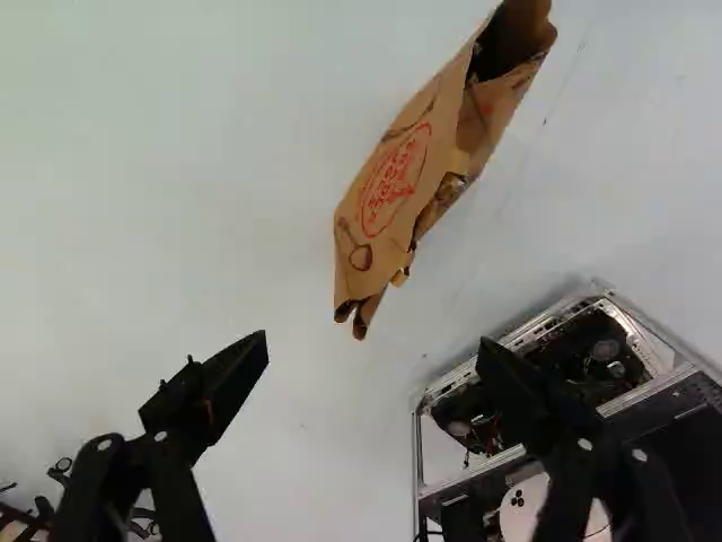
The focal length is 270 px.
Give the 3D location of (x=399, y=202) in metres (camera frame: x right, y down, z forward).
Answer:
(0.041, -0.108, 0.371)

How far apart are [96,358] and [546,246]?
1507 millimetres

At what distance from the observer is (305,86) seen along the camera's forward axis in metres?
0.55

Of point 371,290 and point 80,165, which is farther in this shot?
point 80,165

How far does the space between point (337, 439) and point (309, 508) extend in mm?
501

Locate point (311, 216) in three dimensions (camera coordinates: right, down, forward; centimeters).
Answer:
(-14.3, -16.1, 66.3)

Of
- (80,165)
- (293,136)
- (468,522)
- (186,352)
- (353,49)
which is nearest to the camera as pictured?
(468,522)

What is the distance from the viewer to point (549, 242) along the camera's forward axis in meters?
0.61

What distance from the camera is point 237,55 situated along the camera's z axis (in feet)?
1.79

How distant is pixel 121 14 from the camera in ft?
1.76

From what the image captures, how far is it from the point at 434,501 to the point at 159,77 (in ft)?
3.36

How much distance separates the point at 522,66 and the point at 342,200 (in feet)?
1.35

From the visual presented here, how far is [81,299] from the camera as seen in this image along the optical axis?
2.847ft

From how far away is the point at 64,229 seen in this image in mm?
768

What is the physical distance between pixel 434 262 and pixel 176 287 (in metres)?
0.75

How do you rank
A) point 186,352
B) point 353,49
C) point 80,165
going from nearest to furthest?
point 353,49, point 80,165, point 186,352

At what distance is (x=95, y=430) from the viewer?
1173mm

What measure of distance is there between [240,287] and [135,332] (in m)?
0.46

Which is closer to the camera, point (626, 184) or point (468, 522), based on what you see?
point (468, 522)

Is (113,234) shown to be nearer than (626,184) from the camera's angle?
No

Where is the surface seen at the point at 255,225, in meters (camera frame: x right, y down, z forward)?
(-0.293, -0.145, 0.691)

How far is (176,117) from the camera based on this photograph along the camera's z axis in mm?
609

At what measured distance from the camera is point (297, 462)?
1.08 metres
